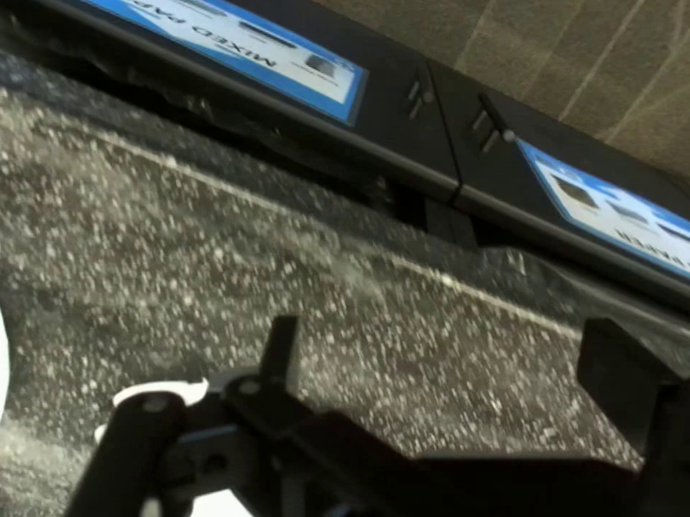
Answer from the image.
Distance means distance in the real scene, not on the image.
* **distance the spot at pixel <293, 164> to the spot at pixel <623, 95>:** 807 mm
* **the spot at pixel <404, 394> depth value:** 261 mm
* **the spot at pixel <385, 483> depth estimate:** 80 mm
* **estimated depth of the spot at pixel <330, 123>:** 381 mm
